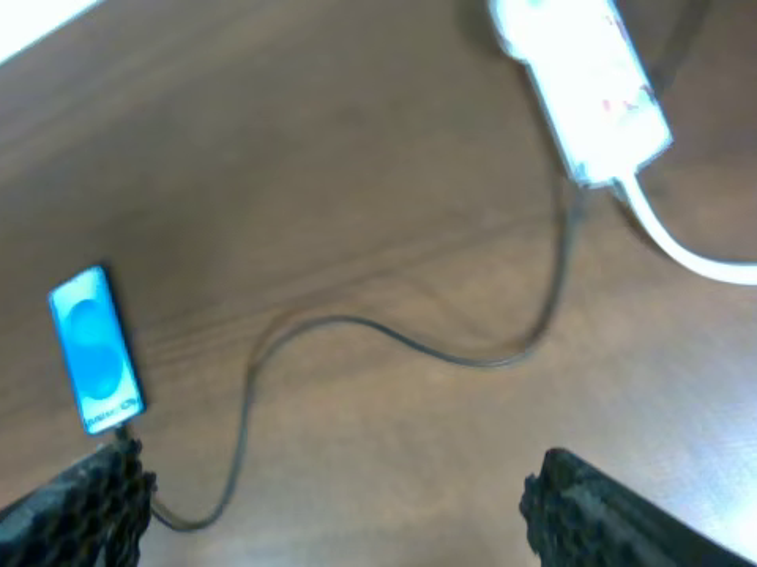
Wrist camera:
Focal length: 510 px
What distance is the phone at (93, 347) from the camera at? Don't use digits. Fifty-one centimetres
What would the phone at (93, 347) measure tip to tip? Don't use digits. Sixteen centimetres
